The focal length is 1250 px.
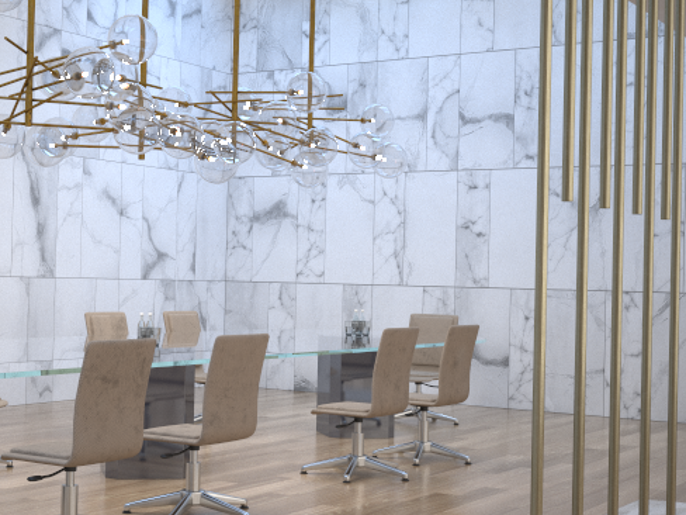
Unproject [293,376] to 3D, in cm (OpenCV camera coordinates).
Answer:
(-58, 138, 1447)

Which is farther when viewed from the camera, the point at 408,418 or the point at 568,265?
the point at 568,265

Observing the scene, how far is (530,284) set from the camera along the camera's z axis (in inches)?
515

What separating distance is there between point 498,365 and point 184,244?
12.5ft

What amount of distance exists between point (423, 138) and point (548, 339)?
8.45 ft

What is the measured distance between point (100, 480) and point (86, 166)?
5667 millimetres

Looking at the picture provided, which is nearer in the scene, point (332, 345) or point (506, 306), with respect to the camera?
point (332, 345)

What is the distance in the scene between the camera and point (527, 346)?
42.9 ft

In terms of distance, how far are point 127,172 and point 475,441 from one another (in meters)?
5.13

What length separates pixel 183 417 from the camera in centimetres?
791

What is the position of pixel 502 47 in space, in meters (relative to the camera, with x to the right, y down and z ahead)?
(1.67, -2.21, 13.31)

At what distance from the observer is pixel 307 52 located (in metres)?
14.5

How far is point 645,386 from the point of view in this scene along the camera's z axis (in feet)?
10.2

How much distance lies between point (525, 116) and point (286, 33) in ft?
10.4

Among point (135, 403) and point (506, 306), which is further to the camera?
point (506, 306)

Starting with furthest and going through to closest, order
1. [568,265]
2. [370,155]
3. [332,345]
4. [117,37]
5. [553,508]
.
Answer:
1. [568,265]
2. [370,155]
3. [332,345]
4. [553,508]
5. [117,37]

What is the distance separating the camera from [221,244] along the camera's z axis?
48.9ft

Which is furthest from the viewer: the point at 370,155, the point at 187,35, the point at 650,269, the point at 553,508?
the point at 187,35

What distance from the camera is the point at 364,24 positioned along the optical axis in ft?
46.4

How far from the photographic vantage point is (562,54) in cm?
1298

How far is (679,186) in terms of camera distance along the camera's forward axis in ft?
10.9

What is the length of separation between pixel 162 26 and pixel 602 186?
1158 centimetres

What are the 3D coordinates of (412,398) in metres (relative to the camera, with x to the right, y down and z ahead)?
(0.50, 1.02, 9.05)
